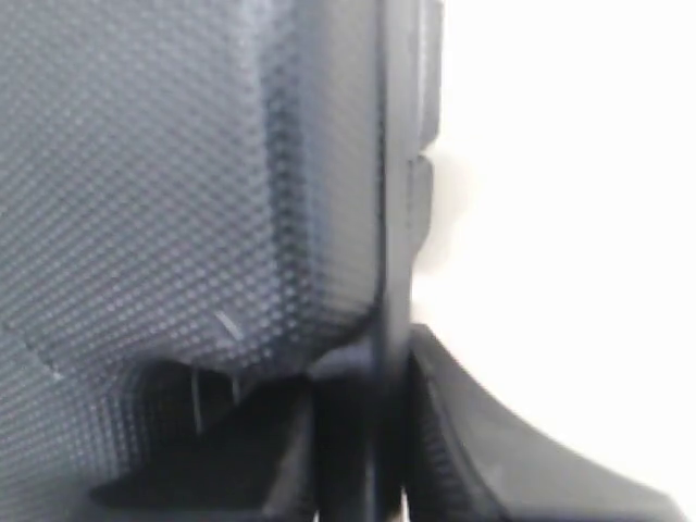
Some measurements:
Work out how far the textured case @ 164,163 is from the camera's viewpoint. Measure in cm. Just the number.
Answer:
7.7
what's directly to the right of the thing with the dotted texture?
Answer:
a smooth grey vertical edge
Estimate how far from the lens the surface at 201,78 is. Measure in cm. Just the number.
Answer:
7.3
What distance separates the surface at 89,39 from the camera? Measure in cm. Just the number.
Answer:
7.5
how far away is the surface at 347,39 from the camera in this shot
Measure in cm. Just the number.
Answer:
7.3
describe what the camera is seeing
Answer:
A blurry close-up of a dark grey object with a dotted, mesh-like texture and a smooth vertical edge, with dark shapes along the bottom and a bright white area on the right.
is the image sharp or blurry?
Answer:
blurry, with the right side overexposed
